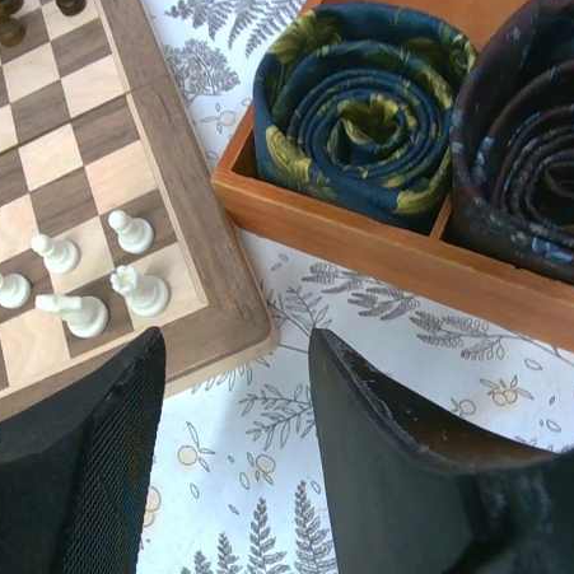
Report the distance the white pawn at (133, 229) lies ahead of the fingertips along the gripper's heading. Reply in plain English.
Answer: The axial distance from the jaws to the white pawn at (133, 229) is 8.4 cm.
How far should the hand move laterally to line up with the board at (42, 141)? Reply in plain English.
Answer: For the fingers to line up with the board at (42, 141), the hand should shift 10.0 cm left.
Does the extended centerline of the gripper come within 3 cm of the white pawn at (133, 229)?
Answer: No
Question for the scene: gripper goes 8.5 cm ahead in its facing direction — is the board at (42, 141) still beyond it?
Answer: Yes
